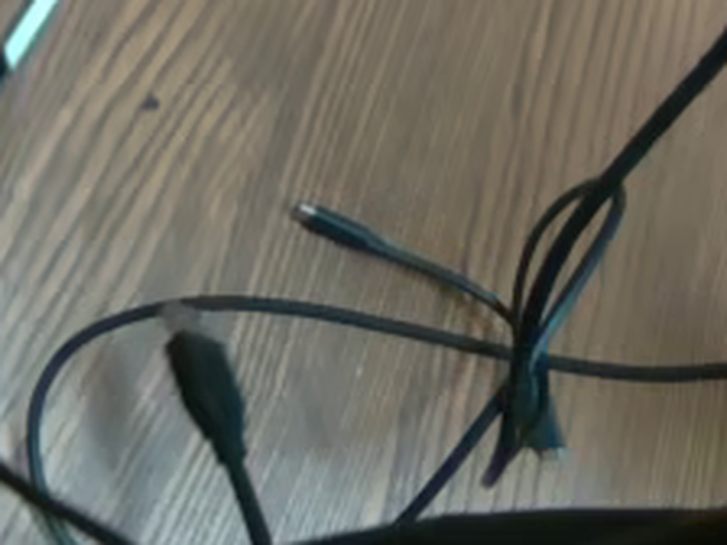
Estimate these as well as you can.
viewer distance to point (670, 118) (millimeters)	507
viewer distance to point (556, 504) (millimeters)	433
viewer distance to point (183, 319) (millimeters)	365
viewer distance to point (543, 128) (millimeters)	466
